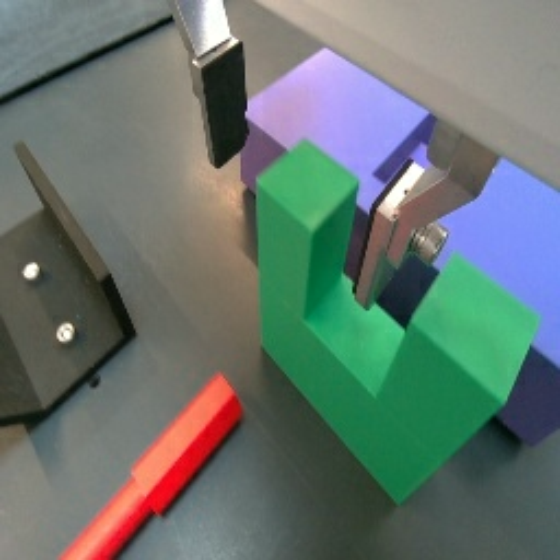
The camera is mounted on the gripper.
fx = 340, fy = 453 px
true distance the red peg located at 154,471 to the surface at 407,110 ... 233 millimetres
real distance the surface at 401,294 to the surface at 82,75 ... 362 millimetres
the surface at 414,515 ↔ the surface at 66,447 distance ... 184 millimetres
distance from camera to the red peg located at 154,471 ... 159 millimetres
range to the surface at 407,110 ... 240 millimetres
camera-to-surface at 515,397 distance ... 172 millimetres
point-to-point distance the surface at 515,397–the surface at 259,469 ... 134 millimetres
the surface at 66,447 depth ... 183 millimetres
